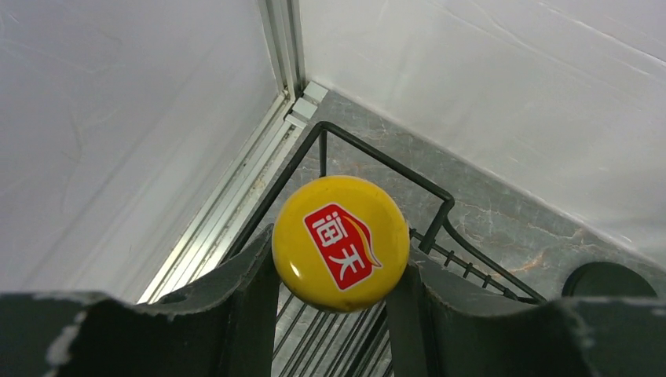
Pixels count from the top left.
- the spot at pixel (76,102) distance from the yellow cap near (340,242): 9 inches
- the yellow cap near (340,242) distance from viewpoint: 4 inches
- camera depth of the spot at pixel (76,102): 8 inches
